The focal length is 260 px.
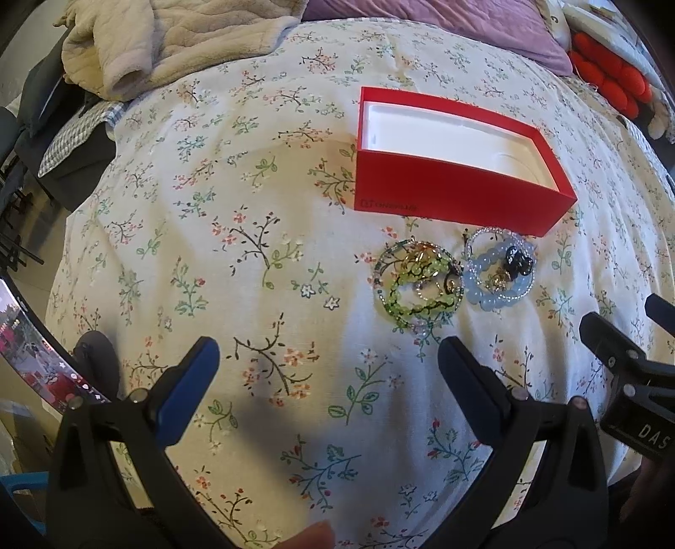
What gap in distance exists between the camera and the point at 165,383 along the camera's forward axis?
0.226ft

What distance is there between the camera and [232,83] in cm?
31.6

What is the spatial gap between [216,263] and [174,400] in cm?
12.6

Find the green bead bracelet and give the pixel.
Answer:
(417, 291)

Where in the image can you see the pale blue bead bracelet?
(493, 291)

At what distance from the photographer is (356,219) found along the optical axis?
185 mm

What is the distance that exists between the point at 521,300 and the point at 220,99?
44.9 centimetres

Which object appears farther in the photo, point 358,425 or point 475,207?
point 475,207

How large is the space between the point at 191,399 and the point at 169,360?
102mm

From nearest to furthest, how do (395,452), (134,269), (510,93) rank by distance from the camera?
(395,452)
(134,269)
(510,93)

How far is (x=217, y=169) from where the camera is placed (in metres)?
0.23

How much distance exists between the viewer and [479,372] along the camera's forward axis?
0.07 meters

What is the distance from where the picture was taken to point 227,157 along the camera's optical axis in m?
0.23

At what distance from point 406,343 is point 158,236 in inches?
8.69

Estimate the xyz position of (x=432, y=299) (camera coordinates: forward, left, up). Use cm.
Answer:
(15.7, -6.8, -2.1)

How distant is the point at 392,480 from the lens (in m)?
0.11

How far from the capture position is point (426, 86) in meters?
0.27

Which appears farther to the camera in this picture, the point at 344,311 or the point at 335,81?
the point at 335,81

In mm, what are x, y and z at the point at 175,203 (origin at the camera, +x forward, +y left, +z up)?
(215, 146, 60)
